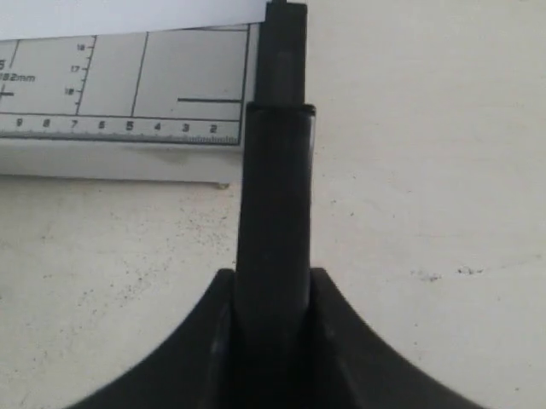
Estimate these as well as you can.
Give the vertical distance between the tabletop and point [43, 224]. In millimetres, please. 0
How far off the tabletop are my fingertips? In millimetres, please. 46
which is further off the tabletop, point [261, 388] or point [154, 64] point [261, 388]
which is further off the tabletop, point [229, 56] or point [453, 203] point [229, 56]
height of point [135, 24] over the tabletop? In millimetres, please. 38
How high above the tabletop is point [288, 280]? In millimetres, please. 77
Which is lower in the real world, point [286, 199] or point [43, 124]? point [43, 124]
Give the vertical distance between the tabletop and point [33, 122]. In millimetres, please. 38
